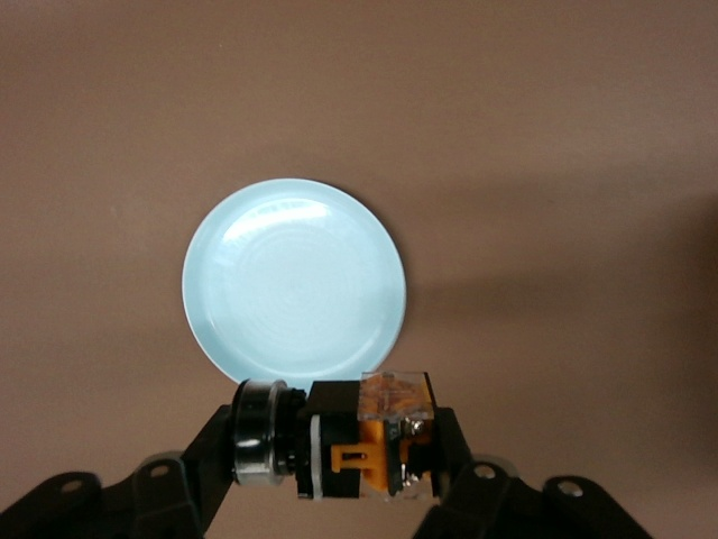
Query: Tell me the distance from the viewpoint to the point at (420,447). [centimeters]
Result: 13.3 centimeters
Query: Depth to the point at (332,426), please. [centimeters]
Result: 13.1 centimeters
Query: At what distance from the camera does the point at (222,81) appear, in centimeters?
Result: 34.8 centimeters
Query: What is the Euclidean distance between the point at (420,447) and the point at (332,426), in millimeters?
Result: 28 millimeters
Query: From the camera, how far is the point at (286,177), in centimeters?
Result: 35.8 centimeters
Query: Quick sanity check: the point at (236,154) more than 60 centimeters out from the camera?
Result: Nope
